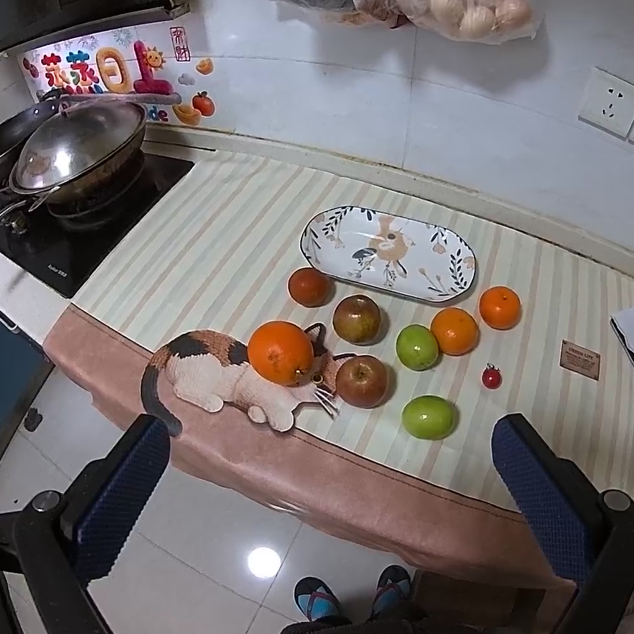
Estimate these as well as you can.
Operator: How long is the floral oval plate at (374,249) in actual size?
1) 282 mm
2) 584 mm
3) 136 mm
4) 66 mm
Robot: 1
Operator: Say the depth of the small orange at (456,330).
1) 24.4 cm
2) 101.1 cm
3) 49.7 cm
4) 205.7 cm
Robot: 3
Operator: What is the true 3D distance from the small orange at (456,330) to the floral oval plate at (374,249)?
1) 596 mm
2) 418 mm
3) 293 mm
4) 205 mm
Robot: 4
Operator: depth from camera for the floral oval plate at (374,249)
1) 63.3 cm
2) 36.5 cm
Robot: 1
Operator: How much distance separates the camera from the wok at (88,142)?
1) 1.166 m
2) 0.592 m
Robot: 2
